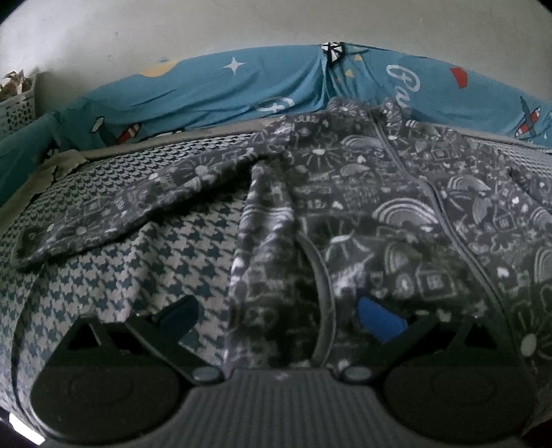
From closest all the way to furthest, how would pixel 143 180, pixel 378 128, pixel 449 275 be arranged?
pixel 449 275, pixel 143 180, pixel 378 128

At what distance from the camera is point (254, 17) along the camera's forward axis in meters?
0.423

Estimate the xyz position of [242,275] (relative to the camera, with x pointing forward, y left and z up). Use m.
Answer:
(0.167, 0.026, -0.026)

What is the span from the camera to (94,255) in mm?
227

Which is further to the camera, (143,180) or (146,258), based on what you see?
(143,180)

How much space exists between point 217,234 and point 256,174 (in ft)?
0.249

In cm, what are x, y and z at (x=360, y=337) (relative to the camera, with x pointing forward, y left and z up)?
(13.7, -4.6, -5.8)

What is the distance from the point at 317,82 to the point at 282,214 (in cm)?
36.3

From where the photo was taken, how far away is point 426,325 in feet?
0.259

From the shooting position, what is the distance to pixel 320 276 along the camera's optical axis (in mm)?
165

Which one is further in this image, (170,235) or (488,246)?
(170,235)

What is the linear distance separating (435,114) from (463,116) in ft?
0.296

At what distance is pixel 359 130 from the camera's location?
0.362 m

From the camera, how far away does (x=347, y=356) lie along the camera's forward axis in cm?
12.8

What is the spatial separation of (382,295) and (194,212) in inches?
8.38

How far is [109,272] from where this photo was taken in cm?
20.8

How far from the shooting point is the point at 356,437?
37 millimetres

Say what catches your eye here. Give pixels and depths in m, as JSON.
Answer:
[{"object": "jacket", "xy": [380, 206], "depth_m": 0.240}]
